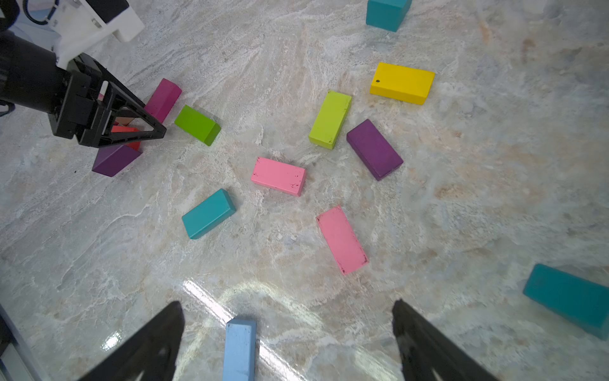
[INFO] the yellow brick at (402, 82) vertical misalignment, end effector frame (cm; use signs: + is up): 8
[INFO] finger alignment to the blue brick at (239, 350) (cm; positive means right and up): -5, -14
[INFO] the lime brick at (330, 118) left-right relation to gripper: right
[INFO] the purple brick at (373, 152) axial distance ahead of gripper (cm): 16
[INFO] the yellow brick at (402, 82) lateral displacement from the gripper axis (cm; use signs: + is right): 12
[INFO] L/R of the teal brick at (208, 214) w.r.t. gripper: left
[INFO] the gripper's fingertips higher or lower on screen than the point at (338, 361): higher
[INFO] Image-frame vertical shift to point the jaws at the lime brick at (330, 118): up
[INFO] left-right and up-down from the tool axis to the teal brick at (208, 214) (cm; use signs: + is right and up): -10, -5
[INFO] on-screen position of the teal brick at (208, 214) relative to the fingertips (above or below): above
